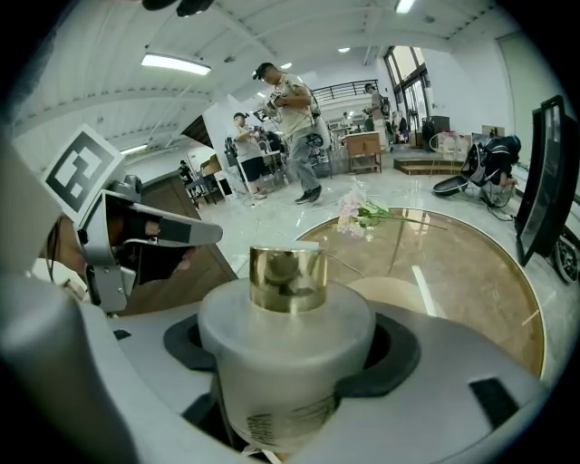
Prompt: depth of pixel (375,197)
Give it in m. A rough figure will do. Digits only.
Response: 1.39

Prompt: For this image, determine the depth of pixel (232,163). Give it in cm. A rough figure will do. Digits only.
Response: 334

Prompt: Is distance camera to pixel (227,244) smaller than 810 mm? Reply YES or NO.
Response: NO

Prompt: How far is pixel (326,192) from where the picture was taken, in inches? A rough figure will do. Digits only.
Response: 75

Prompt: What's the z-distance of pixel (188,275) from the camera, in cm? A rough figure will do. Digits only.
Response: 47

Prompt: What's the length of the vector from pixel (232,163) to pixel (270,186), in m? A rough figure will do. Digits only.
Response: 1.40

